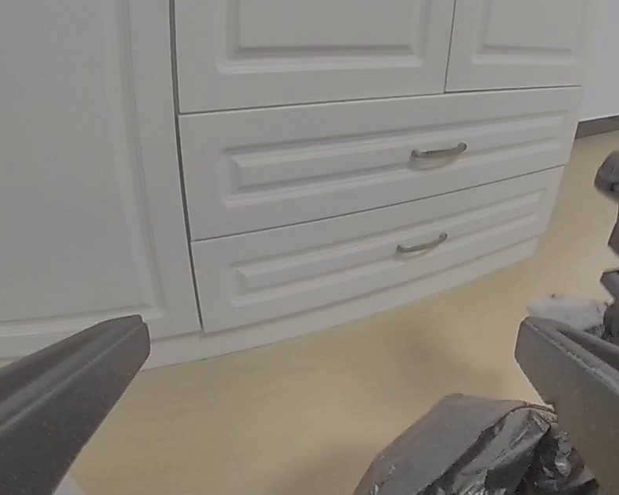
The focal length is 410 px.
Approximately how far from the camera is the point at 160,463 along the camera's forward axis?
0.569m

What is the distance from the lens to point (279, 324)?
0.738m

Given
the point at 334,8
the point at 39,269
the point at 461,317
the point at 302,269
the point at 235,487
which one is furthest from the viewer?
the point at 461,317

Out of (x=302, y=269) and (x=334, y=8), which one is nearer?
(x=334, y=8)

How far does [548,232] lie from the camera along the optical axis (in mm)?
1056

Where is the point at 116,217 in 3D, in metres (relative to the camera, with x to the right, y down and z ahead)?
(-0.250, -0.030, 0.504)

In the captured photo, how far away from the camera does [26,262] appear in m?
0.497

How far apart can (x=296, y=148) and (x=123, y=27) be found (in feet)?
0.878

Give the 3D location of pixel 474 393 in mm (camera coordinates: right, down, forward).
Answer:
(275, 262, 677)

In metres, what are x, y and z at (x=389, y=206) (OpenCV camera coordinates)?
(0.131, -0.064, 0.662)

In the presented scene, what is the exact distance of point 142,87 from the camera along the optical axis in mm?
422

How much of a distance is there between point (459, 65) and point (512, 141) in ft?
0.727

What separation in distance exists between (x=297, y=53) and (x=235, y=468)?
57.8 cm

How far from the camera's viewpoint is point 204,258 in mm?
589

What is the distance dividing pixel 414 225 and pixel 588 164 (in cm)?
123.7

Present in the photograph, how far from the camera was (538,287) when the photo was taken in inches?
34.82

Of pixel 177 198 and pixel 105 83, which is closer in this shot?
pixel 105 83

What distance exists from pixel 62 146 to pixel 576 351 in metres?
0.510

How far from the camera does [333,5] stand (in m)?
0.438

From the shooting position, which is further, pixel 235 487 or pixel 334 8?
pixel 235 487

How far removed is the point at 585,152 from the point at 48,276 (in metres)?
1.939

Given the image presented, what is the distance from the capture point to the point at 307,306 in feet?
2.375

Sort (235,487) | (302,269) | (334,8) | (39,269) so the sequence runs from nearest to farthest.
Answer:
(334,8), (39,269), (235,487), (302,269)
